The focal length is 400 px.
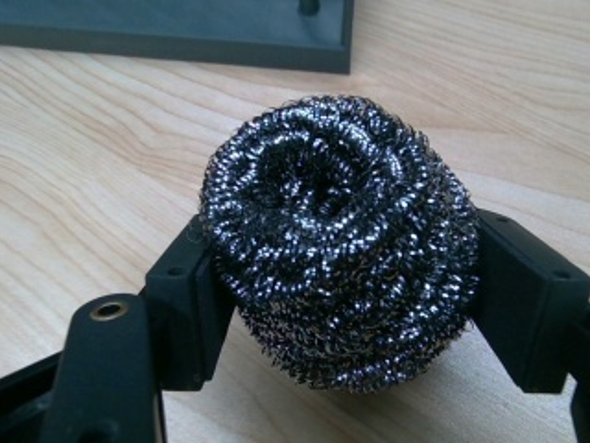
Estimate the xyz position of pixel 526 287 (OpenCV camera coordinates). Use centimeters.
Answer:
(4.1, 1.2, 6.9)

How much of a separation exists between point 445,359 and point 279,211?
0.248 ft

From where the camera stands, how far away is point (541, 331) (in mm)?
67

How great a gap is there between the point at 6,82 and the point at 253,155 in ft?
0.57

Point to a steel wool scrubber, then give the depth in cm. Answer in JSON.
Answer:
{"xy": [338, 240], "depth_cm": 6.7}

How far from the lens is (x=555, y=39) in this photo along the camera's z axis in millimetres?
173

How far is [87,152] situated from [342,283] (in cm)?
13.9

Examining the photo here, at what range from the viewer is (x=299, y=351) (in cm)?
7.5

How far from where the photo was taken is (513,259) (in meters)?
0.07

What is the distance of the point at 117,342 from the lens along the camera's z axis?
6.0 centimetres

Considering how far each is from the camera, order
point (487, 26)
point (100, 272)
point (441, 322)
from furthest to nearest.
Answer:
point (487, 26) > point (100, 272) > point (441, 322)

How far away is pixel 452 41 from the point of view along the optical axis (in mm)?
178

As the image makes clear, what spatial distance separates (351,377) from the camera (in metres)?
0.08

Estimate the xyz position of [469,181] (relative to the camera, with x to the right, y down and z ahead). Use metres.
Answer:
(0.064, -0.014, 0.143)

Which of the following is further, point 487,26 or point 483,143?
point 487,26

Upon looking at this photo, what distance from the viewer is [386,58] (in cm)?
17.6

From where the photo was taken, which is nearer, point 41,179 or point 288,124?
point 288,124

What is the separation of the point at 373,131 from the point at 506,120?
0.11m
